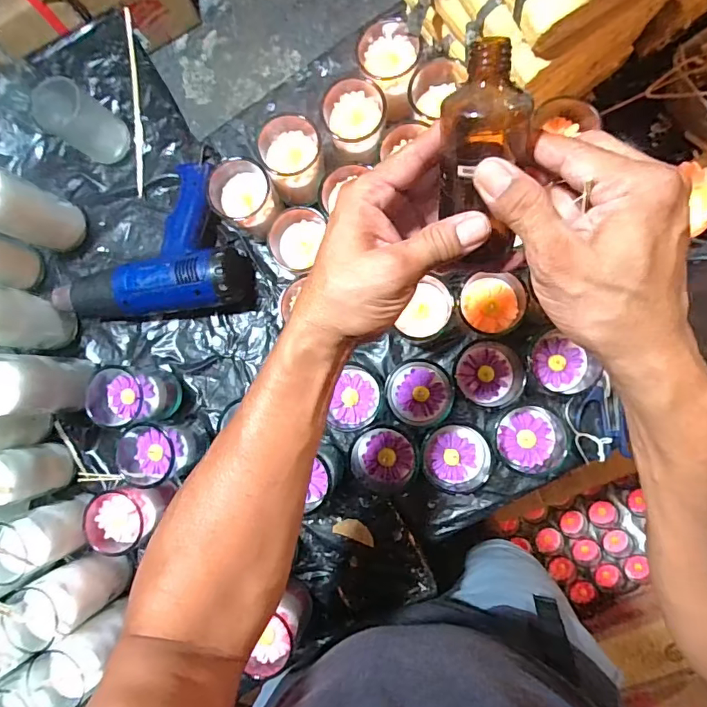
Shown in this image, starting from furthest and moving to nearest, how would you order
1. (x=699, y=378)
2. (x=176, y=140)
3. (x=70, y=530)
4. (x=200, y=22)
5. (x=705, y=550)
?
(x=200, y=22), (x=176, y=140), (x=70, y=530), (x=705, y=550), (x=699, y=378)

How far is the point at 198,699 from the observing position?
260 millimetres

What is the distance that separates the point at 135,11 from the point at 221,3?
25.3cm

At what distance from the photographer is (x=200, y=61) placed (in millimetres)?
1428

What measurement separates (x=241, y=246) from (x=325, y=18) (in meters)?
1.052

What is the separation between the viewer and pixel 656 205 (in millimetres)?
213

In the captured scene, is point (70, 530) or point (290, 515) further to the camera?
point (70, 530)

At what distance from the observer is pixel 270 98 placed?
61.9 cm

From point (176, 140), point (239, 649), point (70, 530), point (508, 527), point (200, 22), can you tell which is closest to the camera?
point (239, 649)

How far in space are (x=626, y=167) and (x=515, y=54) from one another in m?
0.265

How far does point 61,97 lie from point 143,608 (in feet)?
2.020

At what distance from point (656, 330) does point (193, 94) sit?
1571 mm

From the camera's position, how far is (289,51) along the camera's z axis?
4.446 ft

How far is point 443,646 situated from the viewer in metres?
0.323

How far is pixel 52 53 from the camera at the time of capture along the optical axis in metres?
0.671

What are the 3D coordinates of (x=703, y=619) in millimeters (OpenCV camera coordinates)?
(204, 155, 273)

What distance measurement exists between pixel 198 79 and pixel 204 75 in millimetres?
21

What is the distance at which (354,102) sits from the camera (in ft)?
1.720

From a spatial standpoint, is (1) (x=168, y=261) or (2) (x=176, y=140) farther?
(2) (x=176, y=140)

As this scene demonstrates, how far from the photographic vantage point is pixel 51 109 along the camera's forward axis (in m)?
0.591

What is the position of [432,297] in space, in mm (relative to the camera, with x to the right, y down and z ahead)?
(85, -61, 508)

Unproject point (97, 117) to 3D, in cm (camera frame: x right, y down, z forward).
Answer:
(-33.4, -30.9, 61.4)

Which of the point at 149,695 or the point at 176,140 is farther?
the point at 176,140
